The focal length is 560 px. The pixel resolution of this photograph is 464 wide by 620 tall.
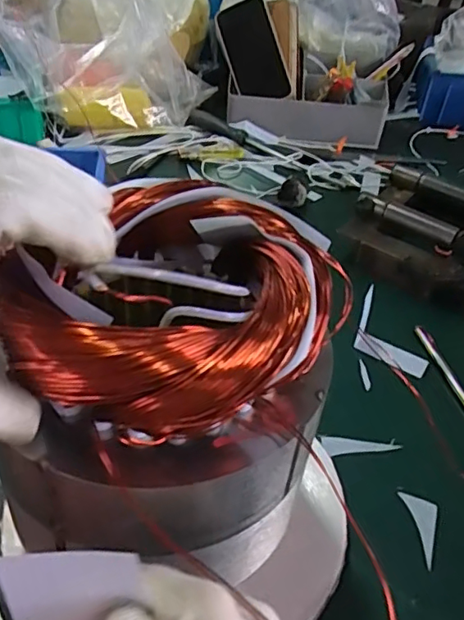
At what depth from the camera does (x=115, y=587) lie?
163 mm

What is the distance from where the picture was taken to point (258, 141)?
753mm

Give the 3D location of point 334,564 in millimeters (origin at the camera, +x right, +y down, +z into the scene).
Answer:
(56, 139, 313)

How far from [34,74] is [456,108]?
2.017 ft

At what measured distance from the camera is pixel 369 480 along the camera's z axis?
386mm

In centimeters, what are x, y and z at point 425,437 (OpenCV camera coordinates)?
(13.9, 9.2, 41.1)

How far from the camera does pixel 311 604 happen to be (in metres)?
0.300

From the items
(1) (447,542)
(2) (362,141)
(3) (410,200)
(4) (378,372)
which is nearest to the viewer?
(1) (447,542)

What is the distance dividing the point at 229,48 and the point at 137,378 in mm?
688

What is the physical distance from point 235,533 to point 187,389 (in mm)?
86

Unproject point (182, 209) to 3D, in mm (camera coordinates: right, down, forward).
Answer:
(-24, -50, 274)

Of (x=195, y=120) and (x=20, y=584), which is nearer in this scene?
(x=20, y=584)

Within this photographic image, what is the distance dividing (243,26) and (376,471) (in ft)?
2.012

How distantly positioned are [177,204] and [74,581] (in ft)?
0.549

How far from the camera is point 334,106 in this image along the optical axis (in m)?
0.761

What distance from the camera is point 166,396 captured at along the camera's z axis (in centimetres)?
18.5

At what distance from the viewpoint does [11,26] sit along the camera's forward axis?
62.2cm

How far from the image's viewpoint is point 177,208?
0.272m

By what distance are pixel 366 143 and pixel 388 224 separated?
24.5 centimetres

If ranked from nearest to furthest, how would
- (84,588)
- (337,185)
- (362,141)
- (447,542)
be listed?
(84,588)
(447,542)
(337,185)
(362,141)

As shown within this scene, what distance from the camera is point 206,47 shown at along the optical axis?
85.4 centimetres

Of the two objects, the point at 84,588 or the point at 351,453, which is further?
the point at 351,453

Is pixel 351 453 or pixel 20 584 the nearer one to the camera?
pixel 20 584
